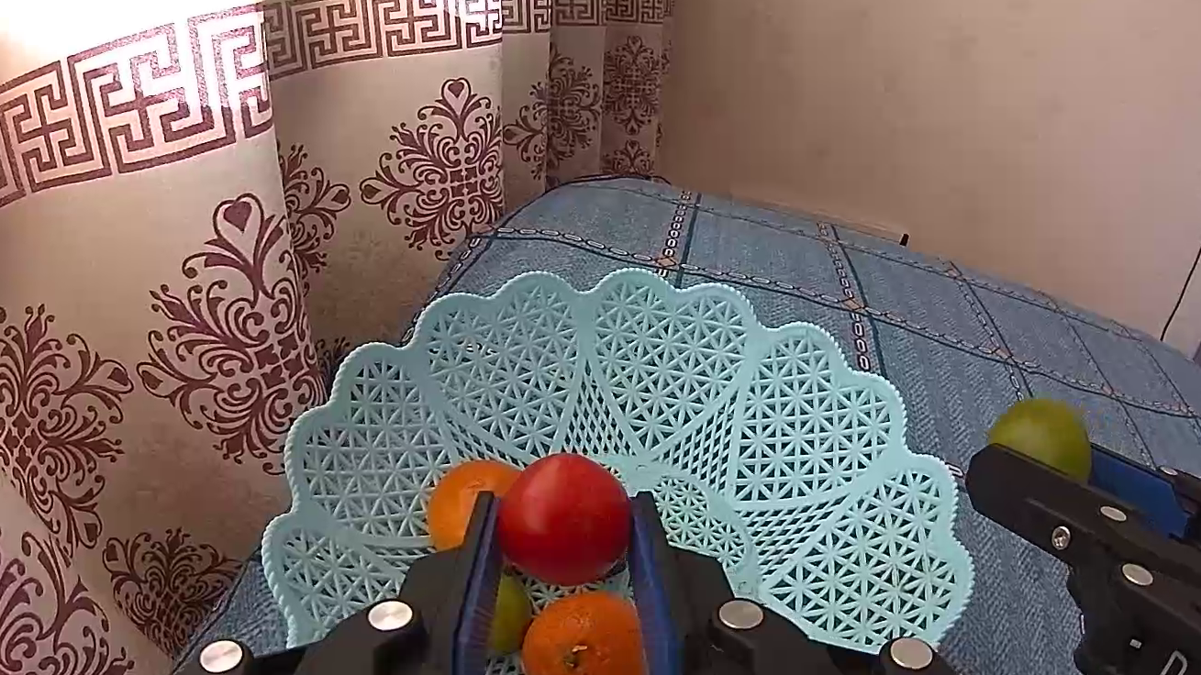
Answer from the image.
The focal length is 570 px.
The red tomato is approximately 2.6 cm in width.
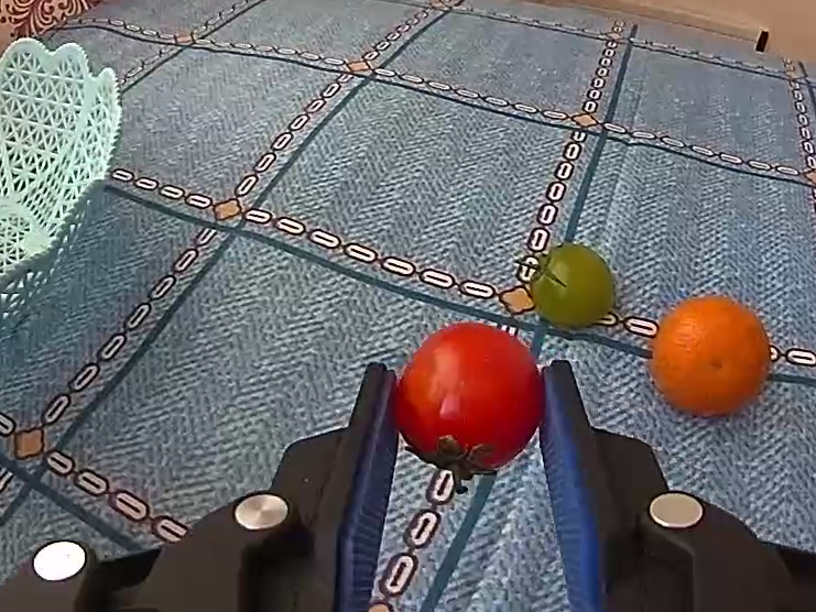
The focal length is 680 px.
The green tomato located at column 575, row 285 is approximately 2.9 cm in width.
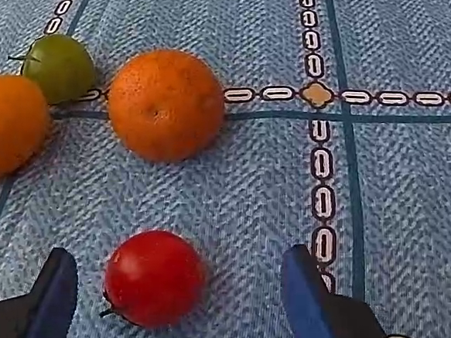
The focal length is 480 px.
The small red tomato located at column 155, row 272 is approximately 2.7 cm in width.
